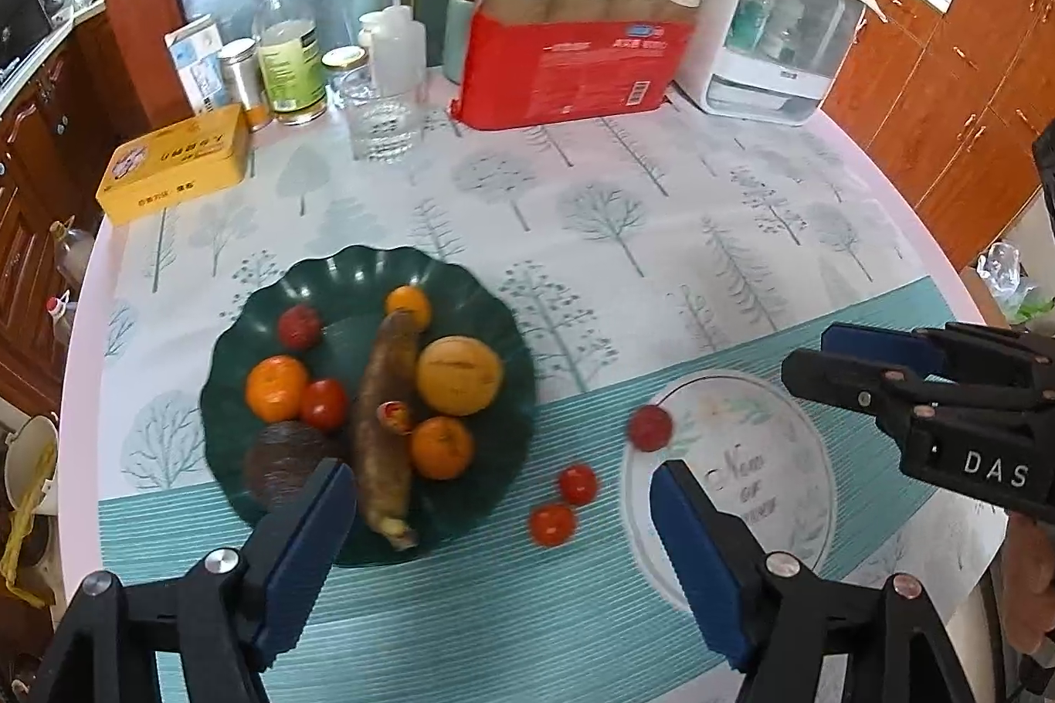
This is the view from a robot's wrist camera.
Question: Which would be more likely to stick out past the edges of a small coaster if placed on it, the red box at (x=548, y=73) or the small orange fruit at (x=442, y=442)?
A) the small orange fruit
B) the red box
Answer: B)

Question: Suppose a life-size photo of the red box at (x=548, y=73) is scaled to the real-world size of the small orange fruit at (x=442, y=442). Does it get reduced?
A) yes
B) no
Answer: A)

